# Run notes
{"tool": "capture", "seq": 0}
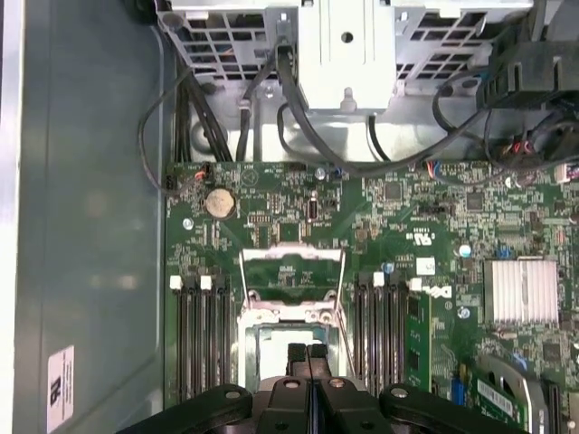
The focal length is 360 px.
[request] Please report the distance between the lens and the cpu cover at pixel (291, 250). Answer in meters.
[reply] 0.251 m
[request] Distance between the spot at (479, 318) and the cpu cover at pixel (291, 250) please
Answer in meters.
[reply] 0.140 m
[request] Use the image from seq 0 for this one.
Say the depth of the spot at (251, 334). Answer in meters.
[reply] 0.249 m
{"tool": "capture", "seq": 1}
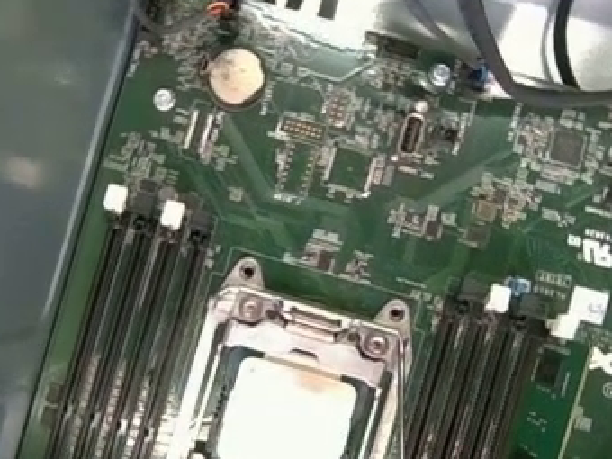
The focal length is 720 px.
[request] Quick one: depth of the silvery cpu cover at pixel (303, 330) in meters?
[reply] 0.253 m
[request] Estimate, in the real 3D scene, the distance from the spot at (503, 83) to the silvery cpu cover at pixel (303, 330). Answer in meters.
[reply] 0.108 m
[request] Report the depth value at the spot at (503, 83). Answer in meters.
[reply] 0.245 m
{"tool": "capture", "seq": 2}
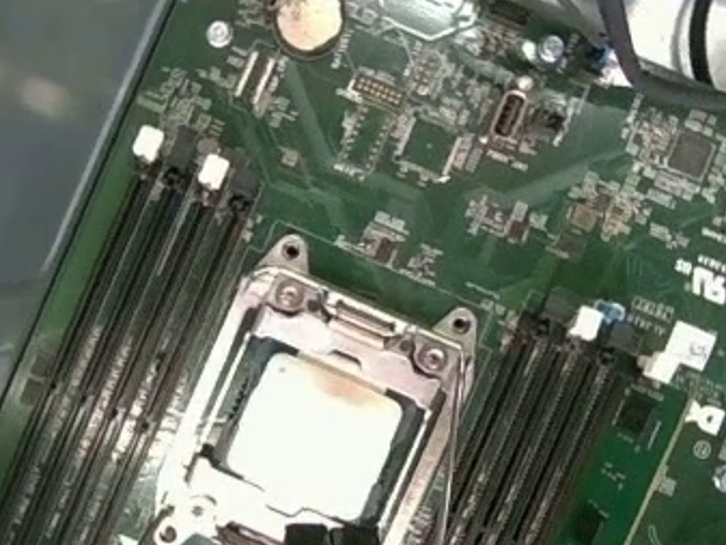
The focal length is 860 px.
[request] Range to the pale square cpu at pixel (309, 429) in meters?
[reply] 0.252 m
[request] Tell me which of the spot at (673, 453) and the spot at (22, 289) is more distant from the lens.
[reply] The spot at (673, 453)
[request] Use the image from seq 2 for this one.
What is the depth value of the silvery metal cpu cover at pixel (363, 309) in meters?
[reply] 0.256 m
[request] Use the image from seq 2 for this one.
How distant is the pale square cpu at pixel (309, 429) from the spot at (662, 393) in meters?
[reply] 0.099 m
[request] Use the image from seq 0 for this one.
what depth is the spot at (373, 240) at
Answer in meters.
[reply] 0.253 m
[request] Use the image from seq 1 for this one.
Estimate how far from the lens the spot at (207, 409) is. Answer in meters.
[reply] 0.254 m
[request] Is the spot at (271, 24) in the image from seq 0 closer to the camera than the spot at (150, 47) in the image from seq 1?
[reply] Yes
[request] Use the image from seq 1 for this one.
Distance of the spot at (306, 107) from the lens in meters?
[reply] 0.262 m
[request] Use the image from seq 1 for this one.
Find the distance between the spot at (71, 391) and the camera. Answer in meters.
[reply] 0.251 m
